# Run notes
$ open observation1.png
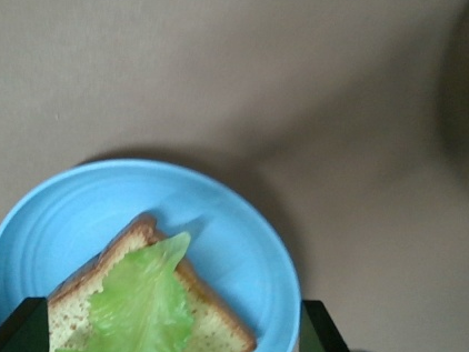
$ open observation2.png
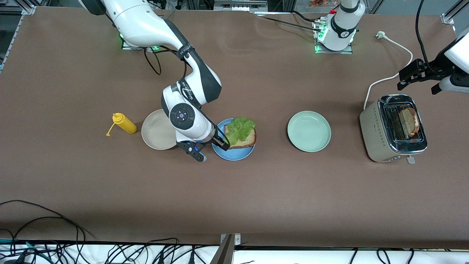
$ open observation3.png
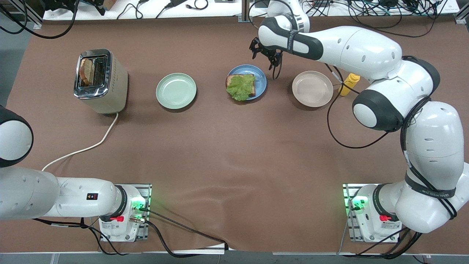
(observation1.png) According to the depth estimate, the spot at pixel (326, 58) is 24 cm from the camera.
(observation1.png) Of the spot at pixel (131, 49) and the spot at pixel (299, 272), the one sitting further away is the spot at pixel (299, 272).
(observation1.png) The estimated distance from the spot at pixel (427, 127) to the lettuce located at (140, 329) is 20 cm.
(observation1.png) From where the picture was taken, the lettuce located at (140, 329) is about 25 cm away.
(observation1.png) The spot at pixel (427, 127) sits 25 cm from the camera.
